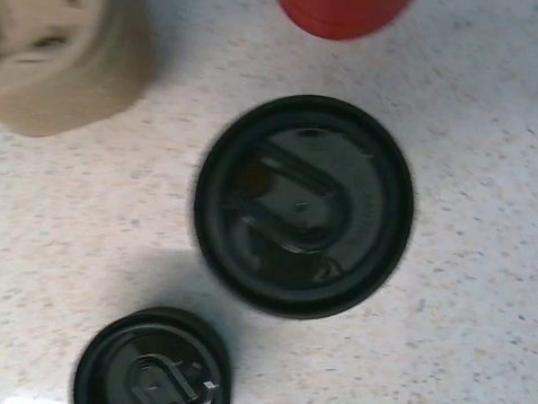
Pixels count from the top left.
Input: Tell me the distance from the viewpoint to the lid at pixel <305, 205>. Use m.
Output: 0.166 m
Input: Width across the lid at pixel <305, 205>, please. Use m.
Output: 0.083 m
